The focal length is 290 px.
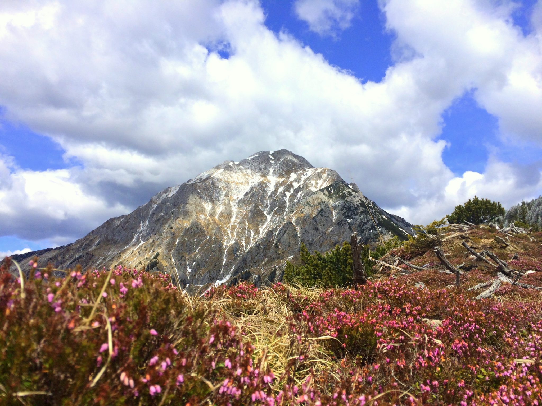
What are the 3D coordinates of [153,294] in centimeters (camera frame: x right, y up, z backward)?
(-91, -71, -227)

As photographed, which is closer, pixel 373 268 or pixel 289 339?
pixel 289 339

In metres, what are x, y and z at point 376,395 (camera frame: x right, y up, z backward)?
(1.04, -1.89, -2.89)

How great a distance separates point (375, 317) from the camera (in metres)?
5.17

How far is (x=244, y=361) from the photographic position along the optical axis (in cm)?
247

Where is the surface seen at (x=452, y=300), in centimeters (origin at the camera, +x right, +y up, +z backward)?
(409, -221, -662)

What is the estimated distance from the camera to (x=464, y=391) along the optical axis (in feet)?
11.3

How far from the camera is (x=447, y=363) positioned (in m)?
3.94

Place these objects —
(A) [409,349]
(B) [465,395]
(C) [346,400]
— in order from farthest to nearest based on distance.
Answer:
(A) [409,349] > (B) [465,395] > (C) [346,400]

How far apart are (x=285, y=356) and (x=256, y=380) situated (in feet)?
4.99

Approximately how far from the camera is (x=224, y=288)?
279 inches

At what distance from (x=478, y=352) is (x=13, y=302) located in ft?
18.3

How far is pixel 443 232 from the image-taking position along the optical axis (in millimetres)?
25828

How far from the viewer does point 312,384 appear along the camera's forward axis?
128 inches

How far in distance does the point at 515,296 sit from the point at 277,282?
6.98 metres

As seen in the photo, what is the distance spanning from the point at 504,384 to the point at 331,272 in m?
8.28

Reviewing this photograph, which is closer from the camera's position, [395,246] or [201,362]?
[201,362]

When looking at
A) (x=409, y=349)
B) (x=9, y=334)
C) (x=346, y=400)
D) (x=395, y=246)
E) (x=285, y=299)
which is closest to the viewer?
(x=9, y=334)

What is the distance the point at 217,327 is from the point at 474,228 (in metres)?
32.3

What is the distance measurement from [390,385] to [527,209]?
56631 millimetres

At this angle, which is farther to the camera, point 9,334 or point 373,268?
point 373,268

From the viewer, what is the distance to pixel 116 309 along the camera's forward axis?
2008 millimetres

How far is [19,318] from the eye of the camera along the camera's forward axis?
1672mm
